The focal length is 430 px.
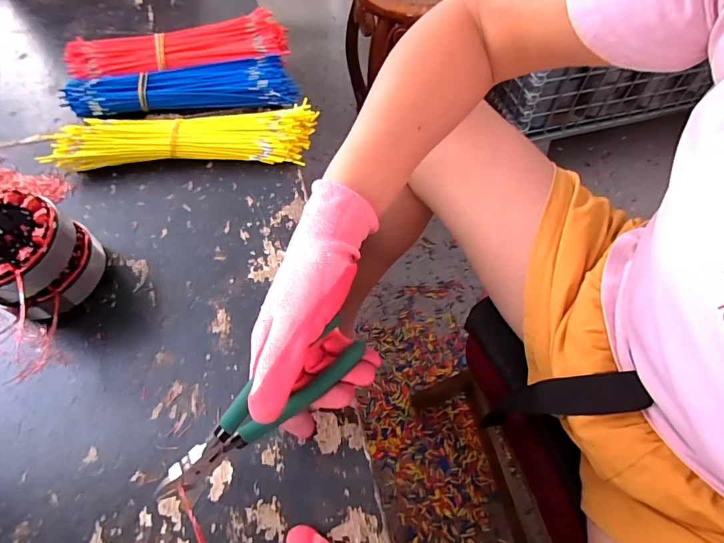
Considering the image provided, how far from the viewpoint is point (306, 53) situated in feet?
4.819

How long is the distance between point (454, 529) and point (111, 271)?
0.706 meters

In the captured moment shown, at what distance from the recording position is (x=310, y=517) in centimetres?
28.7

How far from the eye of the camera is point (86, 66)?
49.7 cm

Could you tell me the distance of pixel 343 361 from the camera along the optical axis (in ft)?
0.962

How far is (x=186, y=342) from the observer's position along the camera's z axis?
355 mm

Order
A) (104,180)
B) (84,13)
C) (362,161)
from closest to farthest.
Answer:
1. (362,161)
2. (104,180)
3. (84,13)

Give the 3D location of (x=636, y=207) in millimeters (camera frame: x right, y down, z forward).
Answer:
(709, -166, 1113)

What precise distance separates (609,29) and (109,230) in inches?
16.93

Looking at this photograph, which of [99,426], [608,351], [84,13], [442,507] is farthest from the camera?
[442,507]

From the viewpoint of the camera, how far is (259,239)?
0.408 metres

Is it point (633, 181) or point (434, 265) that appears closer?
point (434, 265)

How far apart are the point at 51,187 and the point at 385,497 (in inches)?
27.99

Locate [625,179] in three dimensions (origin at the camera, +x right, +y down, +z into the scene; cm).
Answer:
(72.2, -25.2, 118.1)

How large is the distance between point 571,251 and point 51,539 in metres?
0.493

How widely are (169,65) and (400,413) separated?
0.711m

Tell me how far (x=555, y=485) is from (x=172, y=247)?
478 millimetres

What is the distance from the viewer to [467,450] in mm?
830

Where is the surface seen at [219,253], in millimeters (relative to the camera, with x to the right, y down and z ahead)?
(-133, -17, 399)

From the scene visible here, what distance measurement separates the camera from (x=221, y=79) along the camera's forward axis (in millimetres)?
494

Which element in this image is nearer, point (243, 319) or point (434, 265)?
point (243, 319)

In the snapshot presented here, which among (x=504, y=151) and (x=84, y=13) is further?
(x=84, y=13)

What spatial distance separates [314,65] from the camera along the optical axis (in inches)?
57.58
